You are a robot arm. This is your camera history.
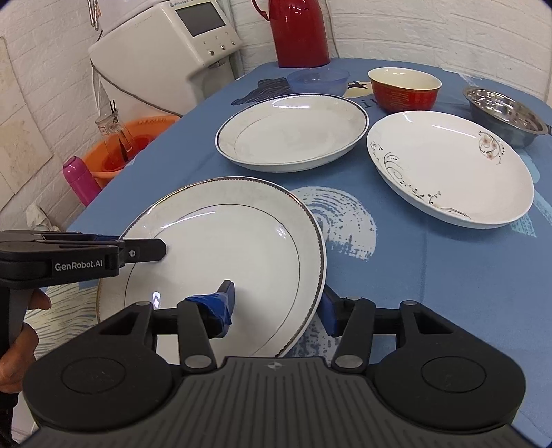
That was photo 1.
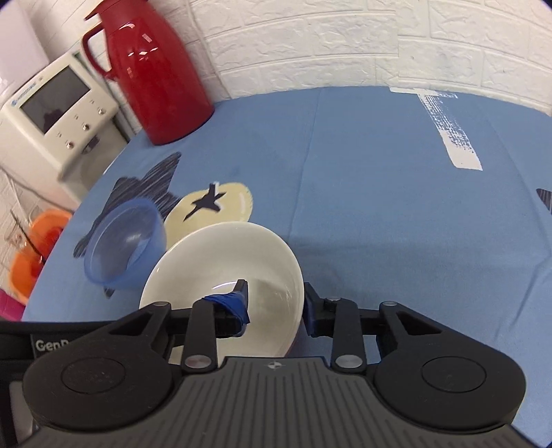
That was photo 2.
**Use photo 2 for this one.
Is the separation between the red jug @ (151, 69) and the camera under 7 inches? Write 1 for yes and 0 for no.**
0

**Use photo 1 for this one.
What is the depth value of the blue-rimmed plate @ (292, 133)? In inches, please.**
12.1 inches.

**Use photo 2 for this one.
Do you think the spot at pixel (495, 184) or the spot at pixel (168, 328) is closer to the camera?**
The spot at pixel (168, 328).

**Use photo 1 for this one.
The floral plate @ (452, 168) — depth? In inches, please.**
8.5 inches.

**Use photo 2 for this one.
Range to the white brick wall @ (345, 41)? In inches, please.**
12.5 inches.

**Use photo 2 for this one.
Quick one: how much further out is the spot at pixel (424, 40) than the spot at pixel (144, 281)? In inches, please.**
2.0 inches.

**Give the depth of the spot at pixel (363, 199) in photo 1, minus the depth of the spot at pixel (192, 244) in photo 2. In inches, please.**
2.4 inches.

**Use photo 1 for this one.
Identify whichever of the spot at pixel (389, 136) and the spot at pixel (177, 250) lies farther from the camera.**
The spot at pixel (389, 136).

